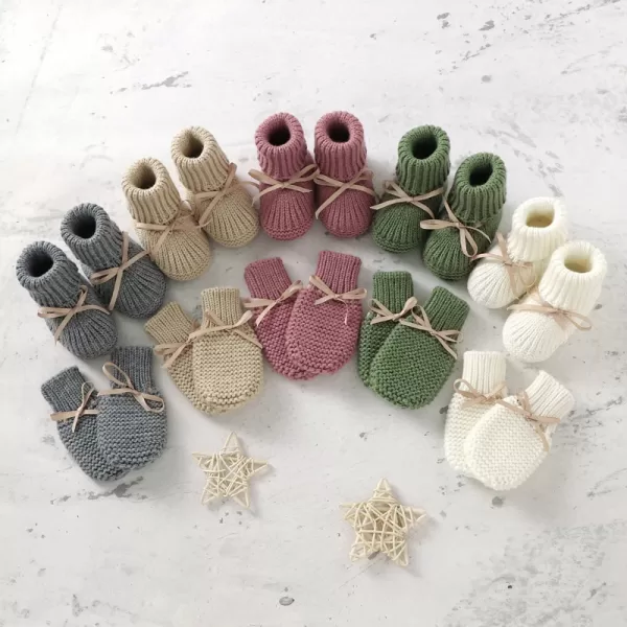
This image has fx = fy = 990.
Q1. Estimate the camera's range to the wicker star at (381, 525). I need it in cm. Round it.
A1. 83

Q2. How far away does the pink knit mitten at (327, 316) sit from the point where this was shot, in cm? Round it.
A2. 86

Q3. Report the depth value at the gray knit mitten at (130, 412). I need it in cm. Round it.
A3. 85

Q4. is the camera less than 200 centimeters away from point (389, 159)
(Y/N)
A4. Y

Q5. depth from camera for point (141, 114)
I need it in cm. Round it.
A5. 94

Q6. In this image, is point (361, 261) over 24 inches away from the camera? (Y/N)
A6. Y

